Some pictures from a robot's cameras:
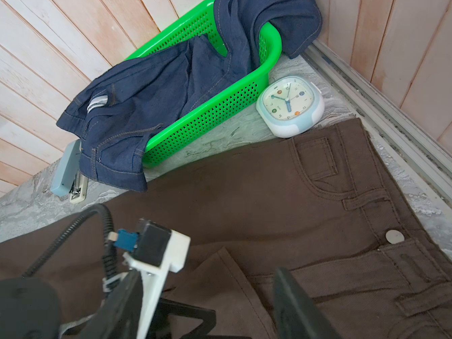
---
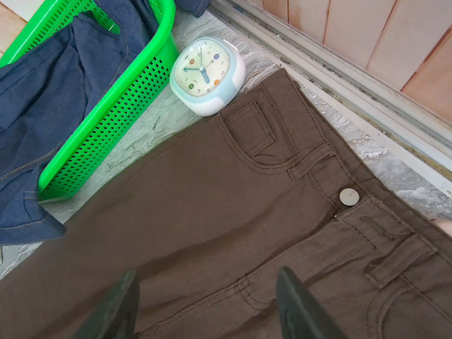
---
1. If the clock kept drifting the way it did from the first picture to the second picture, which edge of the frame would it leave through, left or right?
left
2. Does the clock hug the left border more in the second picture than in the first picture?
yes
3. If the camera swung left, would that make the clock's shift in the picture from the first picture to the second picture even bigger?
no
